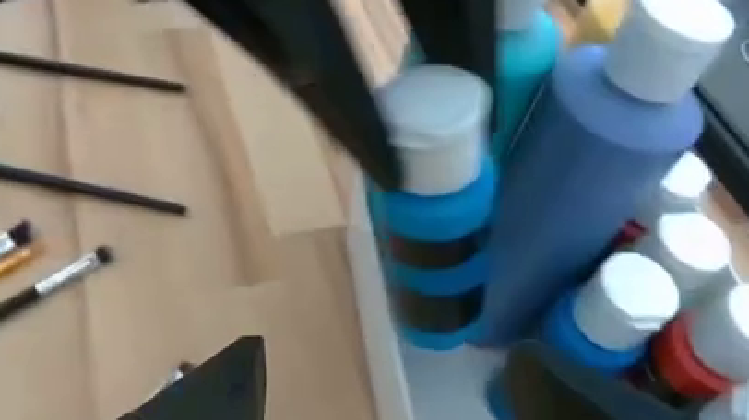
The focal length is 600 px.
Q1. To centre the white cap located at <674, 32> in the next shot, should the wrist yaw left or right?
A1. Right

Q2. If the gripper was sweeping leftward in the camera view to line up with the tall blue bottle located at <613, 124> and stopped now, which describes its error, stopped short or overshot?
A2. Overshot

